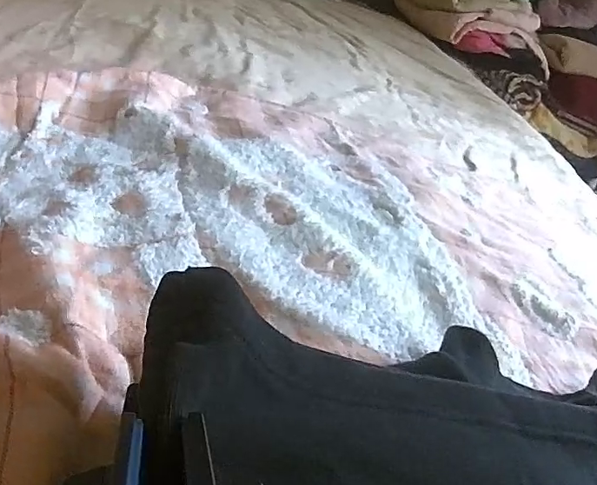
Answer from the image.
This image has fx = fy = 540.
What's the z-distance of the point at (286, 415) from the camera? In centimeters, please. Roughly 16.4 cm
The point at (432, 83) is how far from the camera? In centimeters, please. Roughly 91.3 cm
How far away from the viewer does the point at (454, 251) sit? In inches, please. Roughly 14.6 in
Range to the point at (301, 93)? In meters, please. Roughly 0.573 m
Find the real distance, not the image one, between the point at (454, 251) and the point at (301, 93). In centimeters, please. Roughly 28.1 cm
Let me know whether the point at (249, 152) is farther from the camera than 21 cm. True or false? True
